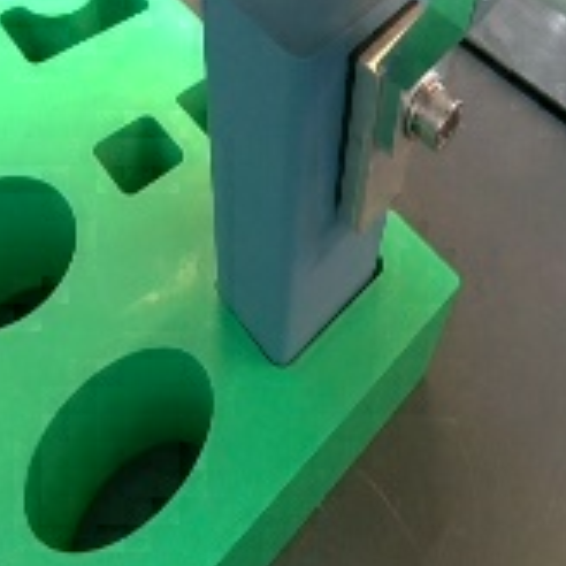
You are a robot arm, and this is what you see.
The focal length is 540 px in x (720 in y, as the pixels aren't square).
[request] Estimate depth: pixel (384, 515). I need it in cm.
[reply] Approx. 20.0 centimeters.
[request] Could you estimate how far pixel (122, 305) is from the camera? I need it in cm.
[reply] Approx. 17.5 centimeters.
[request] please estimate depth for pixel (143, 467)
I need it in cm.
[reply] Approx. 19.9 centimeters.
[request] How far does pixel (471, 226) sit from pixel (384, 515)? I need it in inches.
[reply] Approx. 4.9 inches.
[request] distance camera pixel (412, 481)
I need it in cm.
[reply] Approx. 20.7 centimeters.
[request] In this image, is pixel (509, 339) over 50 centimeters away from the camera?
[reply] Nope.
